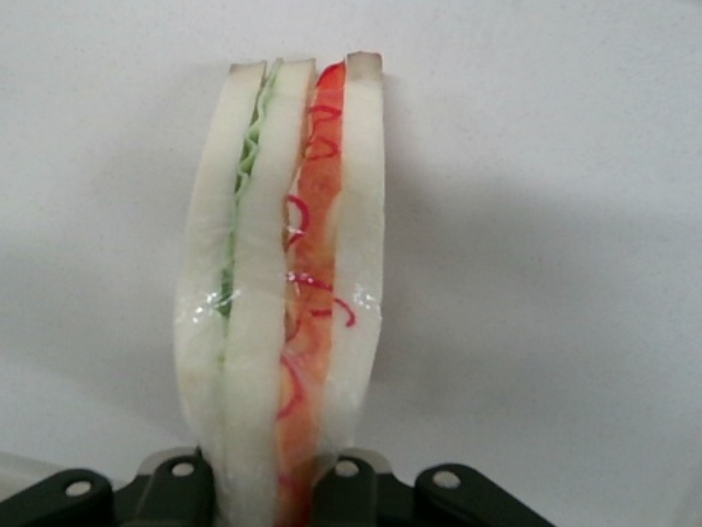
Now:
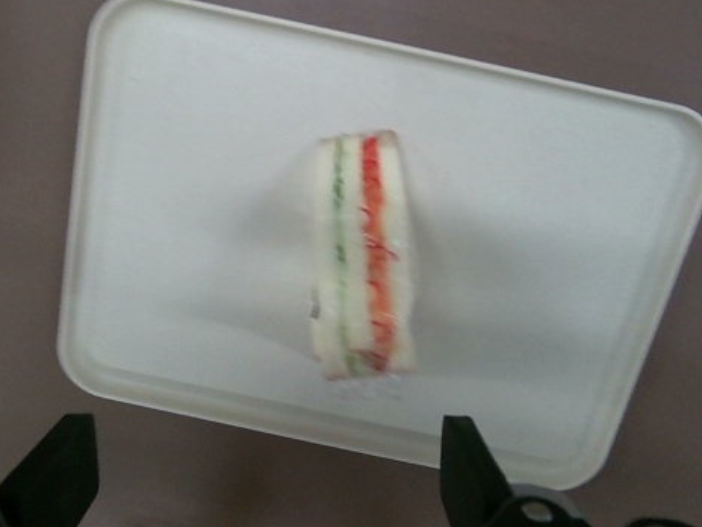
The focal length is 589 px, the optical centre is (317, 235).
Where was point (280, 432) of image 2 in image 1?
out of view
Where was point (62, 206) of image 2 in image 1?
out of view
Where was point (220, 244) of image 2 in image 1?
[68, 237]
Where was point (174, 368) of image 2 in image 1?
[3, 434]
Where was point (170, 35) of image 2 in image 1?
out of view
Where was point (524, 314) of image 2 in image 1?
[576, 372]
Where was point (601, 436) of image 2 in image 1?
out of view
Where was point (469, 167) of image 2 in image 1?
[500, 119]
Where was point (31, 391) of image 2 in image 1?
out of view
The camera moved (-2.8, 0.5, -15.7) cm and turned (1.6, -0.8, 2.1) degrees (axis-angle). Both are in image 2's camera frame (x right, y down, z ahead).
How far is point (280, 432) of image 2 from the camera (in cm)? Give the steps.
Match in image 1: out of view, so can't triangulate
Depth ≈ 41.2 cm
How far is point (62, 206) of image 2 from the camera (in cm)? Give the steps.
Match in image 1: out of view, so can't triangulate
Depth ≈ 38.2 cm
